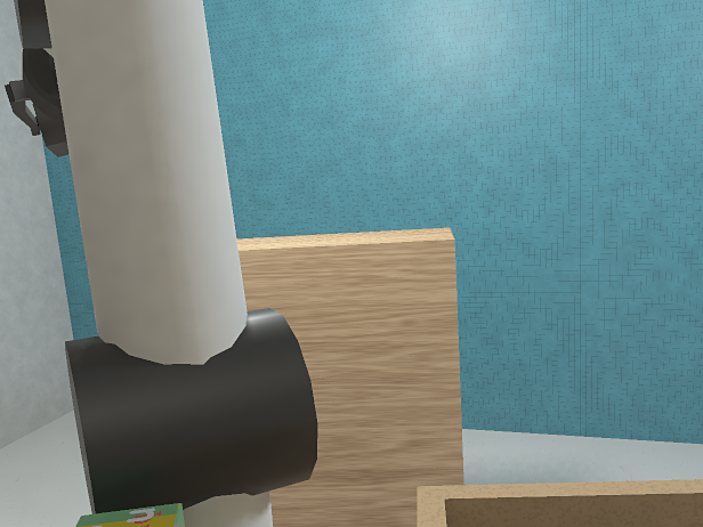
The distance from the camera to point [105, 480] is 0.9 feet.
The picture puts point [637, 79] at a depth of 7.9 feet.
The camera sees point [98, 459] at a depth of 0.9 feet.
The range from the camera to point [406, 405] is 5.6 feet.
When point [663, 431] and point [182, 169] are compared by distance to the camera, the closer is point [182, 169].
